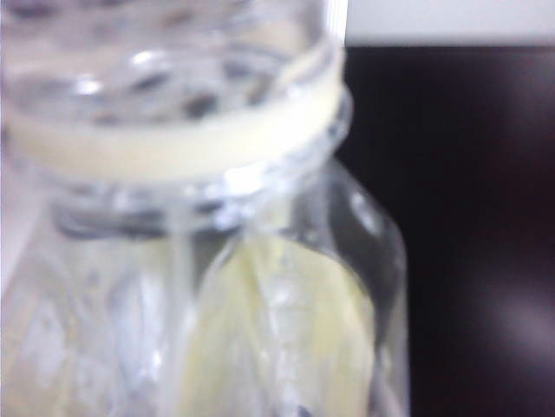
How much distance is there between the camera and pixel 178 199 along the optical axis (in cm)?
23.7

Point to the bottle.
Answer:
[200,261]

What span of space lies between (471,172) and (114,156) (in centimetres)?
19.9

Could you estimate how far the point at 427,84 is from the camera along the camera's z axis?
193mm

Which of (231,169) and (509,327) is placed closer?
(509,327)

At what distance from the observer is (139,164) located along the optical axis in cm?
24.1

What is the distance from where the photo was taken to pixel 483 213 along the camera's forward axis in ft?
0.61

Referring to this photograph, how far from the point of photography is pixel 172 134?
24.3cm

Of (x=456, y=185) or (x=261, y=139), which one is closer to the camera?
(x=456, y=185)

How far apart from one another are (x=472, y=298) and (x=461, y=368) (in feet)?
0.12

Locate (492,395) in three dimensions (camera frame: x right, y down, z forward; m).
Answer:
(0.100, 0.090, 0.189)

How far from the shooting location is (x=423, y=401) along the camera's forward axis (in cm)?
19.8

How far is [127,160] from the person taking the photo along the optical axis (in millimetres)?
240

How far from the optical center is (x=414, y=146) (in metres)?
0.20

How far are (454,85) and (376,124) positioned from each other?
0.04 metres

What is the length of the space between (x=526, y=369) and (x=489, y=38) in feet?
0.51

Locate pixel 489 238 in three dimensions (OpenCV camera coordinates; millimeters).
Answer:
(98, 15, 187)
